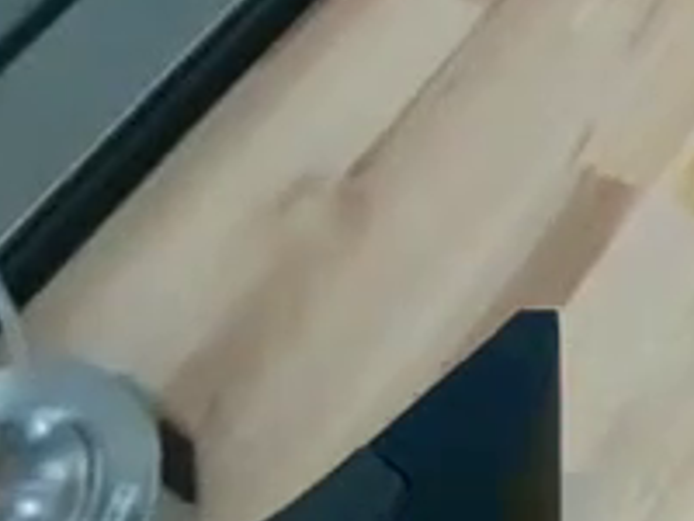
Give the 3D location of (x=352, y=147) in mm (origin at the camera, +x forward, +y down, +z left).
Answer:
(534, -53, -4)

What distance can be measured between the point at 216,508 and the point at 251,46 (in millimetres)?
241

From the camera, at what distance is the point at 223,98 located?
583 millimetres

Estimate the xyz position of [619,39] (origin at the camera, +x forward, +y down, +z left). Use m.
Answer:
(0.508, -0.103, -0.127)

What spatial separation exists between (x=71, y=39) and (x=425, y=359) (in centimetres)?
176.8

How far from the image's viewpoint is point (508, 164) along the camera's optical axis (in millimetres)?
493

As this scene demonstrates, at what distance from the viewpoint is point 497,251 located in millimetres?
472

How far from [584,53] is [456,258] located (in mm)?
119

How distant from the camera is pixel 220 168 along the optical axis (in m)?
0.558

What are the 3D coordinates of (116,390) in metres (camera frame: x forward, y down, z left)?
(0.466, 0.049, 0.086)

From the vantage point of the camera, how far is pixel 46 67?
207.5cm

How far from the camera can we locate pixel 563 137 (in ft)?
1.608

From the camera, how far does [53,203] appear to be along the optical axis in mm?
562

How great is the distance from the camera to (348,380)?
18.41 inches

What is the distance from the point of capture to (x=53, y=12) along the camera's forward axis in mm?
2148
